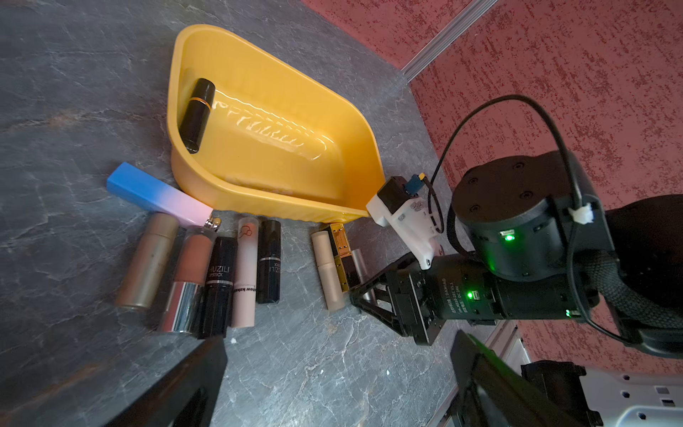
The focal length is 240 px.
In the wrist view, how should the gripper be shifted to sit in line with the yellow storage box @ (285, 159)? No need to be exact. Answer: Left 68mm and up 5mm
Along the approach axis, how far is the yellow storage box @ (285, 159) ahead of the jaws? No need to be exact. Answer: 242mm
